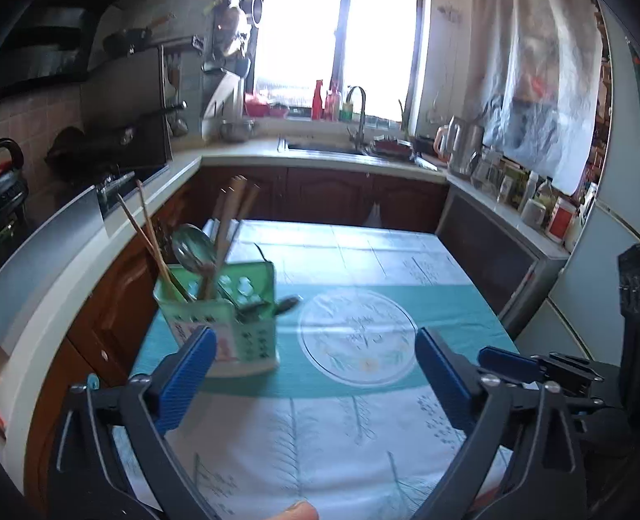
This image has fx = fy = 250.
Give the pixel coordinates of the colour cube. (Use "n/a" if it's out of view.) n/a
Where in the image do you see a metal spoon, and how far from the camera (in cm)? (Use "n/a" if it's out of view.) <192, 249>, 24.8 centimeters
